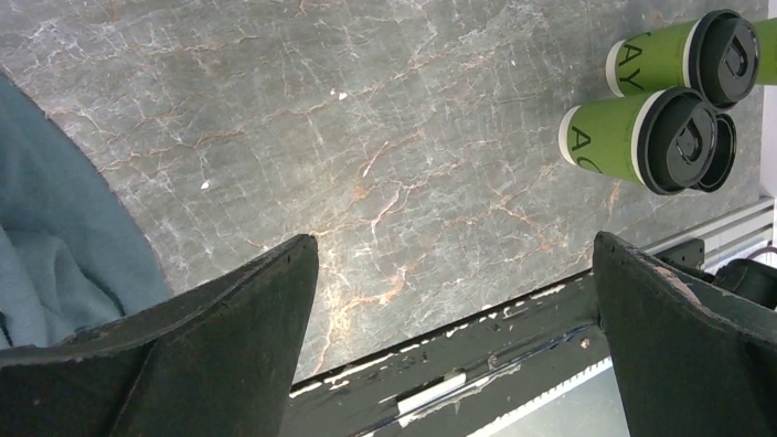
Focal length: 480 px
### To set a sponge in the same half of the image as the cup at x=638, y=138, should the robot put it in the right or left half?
right

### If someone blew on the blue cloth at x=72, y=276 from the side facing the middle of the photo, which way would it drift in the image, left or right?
left

